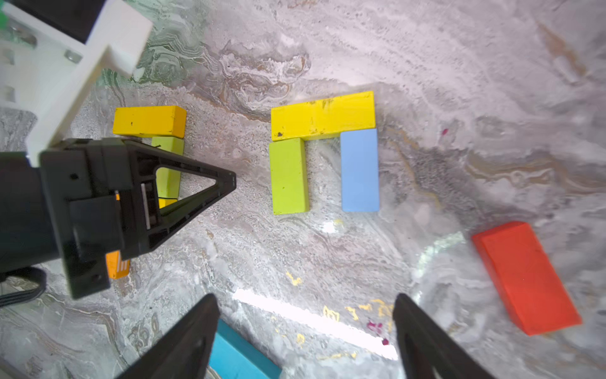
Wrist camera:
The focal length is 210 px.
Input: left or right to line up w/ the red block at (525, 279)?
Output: right
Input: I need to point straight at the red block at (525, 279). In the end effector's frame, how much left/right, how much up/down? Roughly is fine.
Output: right 14cm, down 2cm
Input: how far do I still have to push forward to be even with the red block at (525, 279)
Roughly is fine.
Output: 4cm
